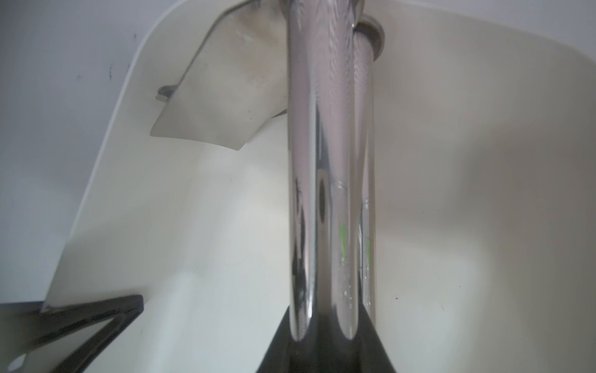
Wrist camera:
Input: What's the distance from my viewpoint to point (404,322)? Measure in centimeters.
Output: approximately 15.5 cm
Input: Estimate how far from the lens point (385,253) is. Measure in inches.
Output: approximately 6.2 in
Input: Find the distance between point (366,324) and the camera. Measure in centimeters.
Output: approximately 6.6 cm
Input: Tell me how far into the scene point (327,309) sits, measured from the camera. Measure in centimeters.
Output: approximately 6.2 cm
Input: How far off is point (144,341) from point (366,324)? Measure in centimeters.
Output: approximately 21.1 cm
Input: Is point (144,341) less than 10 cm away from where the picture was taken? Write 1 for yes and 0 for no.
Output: 0
